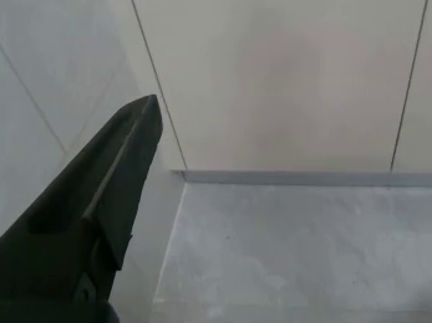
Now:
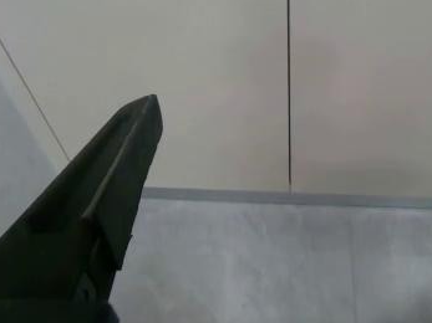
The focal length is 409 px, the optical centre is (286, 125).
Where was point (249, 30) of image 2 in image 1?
[388, 9]
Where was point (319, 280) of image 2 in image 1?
[419, 253]
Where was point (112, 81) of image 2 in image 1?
[243, 65]
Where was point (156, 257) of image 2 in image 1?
[257, 240]
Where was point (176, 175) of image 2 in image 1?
[282, 158]
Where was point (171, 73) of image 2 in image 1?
[303, 55]
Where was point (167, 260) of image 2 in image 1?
[269, 242]
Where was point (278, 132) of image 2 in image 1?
[394, 108]
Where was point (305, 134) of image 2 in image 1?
[420, 110]
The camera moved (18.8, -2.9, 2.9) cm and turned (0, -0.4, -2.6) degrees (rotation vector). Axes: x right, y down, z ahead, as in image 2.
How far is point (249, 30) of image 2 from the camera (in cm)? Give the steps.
In image 1: (388, 9)
Lens distortion: small
Corrected for the turn = (388, 9) rotated by (0, 0.4, 2.6) degrees = (396, 14)
Parallax in x = 396 − 249 = 147 px
Pixels from centre = 396 − 286 = 110 px
Depth = (focal length × move right − pixels from centre × move ahead) ÷ parallax = (409 × 18.8 − 110 × 2.9) ÷ 147 = (7689.2 − 319) ÷ 147 = 7370.2 ÷ 147 = 50.1 cm
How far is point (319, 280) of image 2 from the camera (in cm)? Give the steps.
In image 1: (419, 253)
Lens distortion: small
Corrected for the turn = (419, 253) rotated by (0, 0.4, 2.6) degrees = (416, 259)
Parallax in x = 416 − 319 = 97 px
Pixels from centre = 416 − 286 = 130 px
Depth = (focal length × move right − pixels from centre × move ahead) ÷ parallax = (409 × 18.8 − 130 × 2.9) ÷ 97 = (7689.2 − 377) ÷ 97 = 7312.2 ÷ 97 = 75.4 cm
